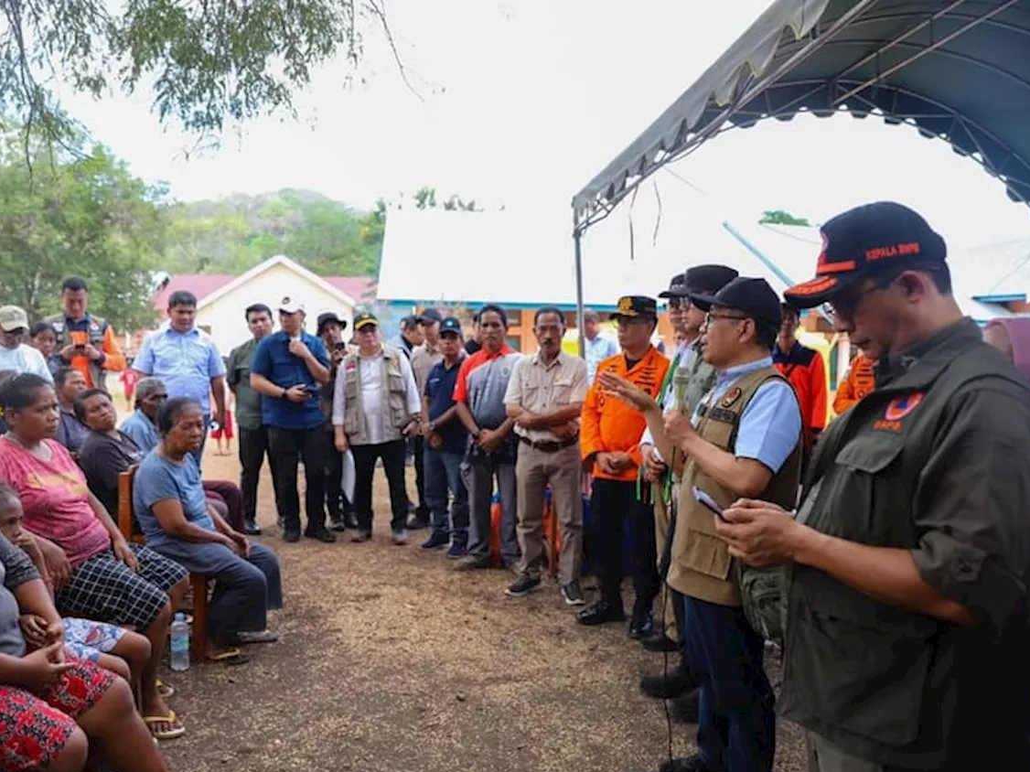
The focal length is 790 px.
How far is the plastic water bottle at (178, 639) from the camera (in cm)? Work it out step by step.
Opposite edges: (180, 612), (179, 671)
Real size ≈ 31.2 cm
Size in pixels = √((180 - 179)² + (671 - 612)²) = 59 px
Depth = focal length × real size / size in pixels = 790 × 31.2 / 59 = 417.8 cm
